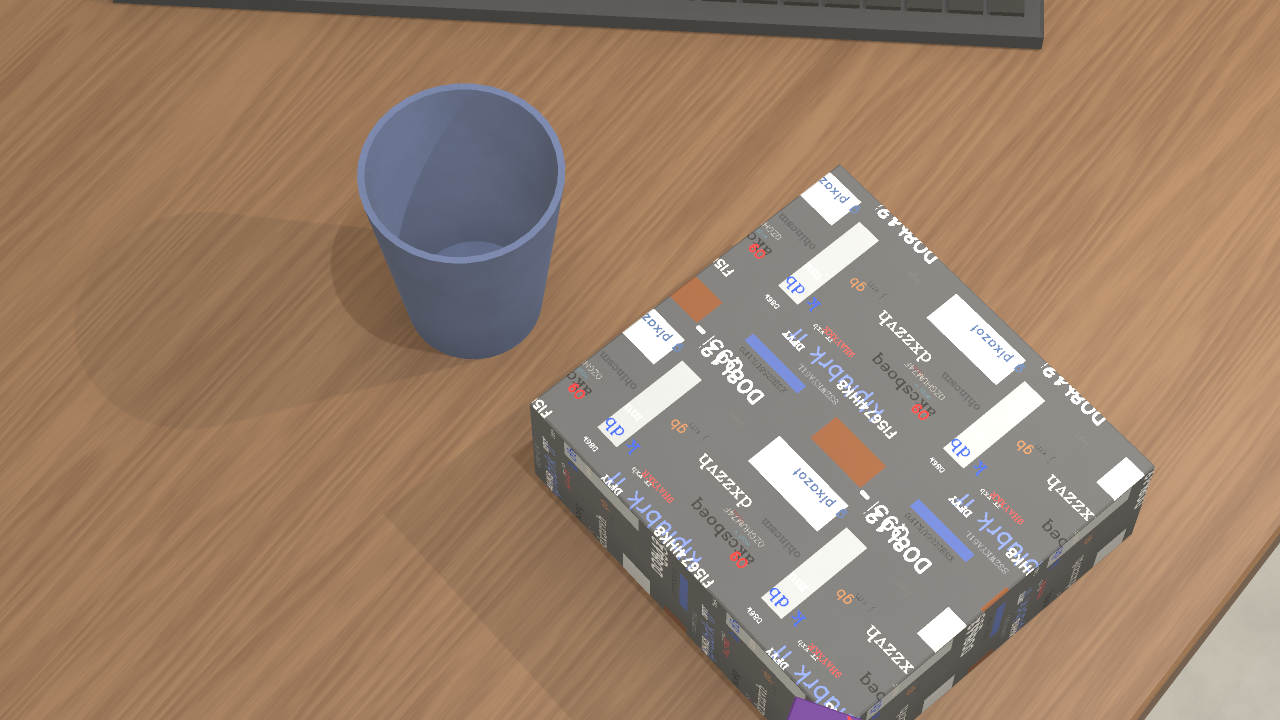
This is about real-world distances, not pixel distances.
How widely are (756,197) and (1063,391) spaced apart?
0.194 m

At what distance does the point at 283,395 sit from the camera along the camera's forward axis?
136.1cm

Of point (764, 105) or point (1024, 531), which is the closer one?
point (1024, 531)

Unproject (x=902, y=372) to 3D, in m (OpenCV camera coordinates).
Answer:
(0.109, 0.005, 1.287)

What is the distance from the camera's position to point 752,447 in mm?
1271

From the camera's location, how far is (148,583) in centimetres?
132.1

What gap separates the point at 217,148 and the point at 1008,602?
0.426m

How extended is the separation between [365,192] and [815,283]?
0.193m

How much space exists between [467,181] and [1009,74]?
265 mm

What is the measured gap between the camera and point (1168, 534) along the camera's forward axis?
1.330 meters

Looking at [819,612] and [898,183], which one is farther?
[898,183]

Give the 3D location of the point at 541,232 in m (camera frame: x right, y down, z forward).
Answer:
(-0.041, -0.052, 1.274)

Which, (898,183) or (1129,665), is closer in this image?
(1129,665)

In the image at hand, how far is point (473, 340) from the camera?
1.347 m

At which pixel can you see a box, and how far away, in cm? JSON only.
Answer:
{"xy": [837, 463], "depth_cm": 126.8}

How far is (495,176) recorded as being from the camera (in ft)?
4.422

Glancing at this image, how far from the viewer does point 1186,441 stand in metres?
1.350

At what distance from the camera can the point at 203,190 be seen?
1408mm
